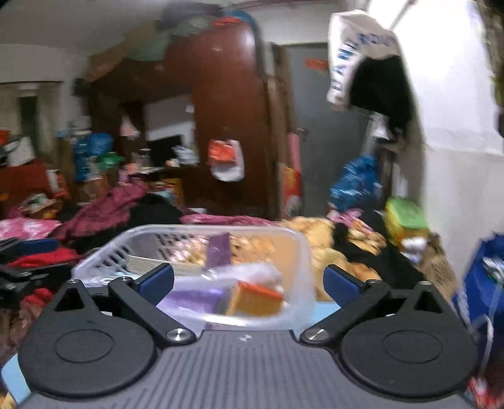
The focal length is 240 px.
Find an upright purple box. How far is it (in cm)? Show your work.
Location: (219, 253)
Endpoints: (206, 250), (231, 250)
Apparent size = 231 - 206 = 25 px
Physical size: about 3.3 cm
Depth = focal length * physical size / apparent size = 240 * 3.3 / 25 = 31.7 cm
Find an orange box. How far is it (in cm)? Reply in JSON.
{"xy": [255, 299], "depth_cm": 21.6}
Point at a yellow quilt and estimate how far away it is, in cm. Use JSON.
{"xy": [315, 233], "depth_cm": 111.2}
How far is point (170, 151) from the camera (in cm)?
289.4
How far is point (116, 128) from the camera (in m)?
2.81
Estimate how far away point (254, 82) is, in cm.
217.3
